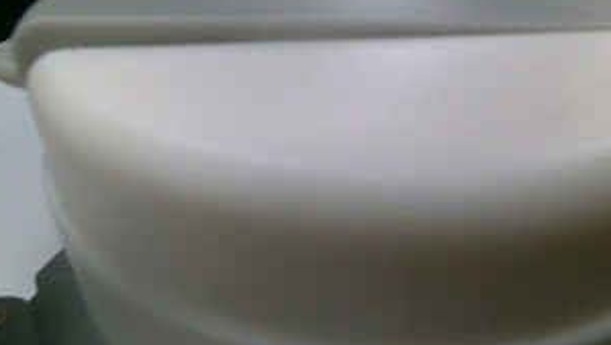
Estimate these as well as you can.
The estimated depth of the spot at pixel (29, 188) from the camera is 0.222 meters.
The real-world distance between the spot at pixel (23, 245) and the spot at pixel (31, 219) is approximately 0.017 meters.
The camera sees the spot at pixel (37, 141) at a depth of 0.256 meters.
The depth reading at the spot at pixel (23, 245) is 0.191 meters.
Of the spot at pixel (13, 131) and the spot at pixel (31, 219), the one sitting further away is the spot at pixel (13, 131).
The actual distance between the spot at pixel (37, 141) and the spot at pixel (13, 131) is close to 0.023 meters.
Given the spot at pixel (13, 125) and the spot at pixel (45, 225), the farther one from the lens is the spot at pixel (13, 125).
